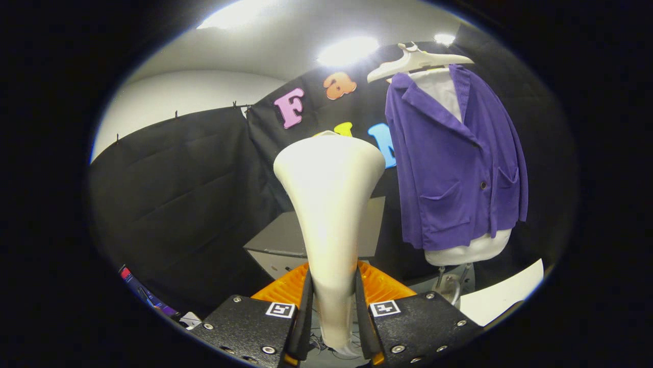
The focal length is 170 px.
3D distance between the purple jacket @ (453,163) and the spot at (303,101):
102 cm
the grey box-like table @ (285,240) range from camera:
52 cm
the metal stand @ (449,283) camera depth:
66 cm
Distance (the spot at (360,69), the metal stand @ (449,283)):
162 cm
the purple jacket @ (453,163) depth from viewpoint:
35 cm
lens-to-spot at (433,247) distance:
42 cm
